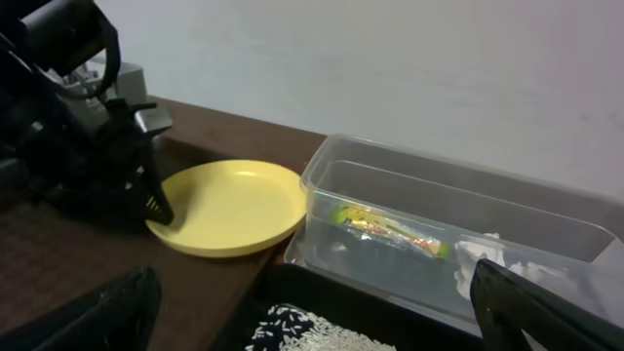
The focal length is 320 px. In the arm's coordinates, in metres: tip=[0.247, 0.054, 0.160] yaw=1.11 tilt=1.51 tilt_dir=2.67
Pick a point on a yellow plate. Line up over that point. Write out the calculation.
Yellow plate: at (237, 198)
Where the gripper would land: below the picture
Offset right in the picture ≈ -0.078 m
Offset up in the picture ≈ 0.274 m
Picture right, in the arm's axes = (cos(yaw), sin(yaw)) = (cos(1.11), sin(1.11)) = (0.445, 0.896)
Picture up, in the arm's axes = (-sin(yaw), cos(yaw)) = (-0.896, 0.445)
Move = offset right * picture right + offset up * picture up = -0.078 * (0.445, 0.896) + 0.274 * (-0.896, 0.445) = (-0.280, 0.052) m
Goal = tip + move = (0.247, 0.054) + (-0.280, 0.052) = (-0.033, 0.106) m
Distance to move = sqrt((-0.280)^2 + 0.052^2) = 0.285 m
Lined up before moving (within 0.02 m)? 0.285 >= 0.02, so no
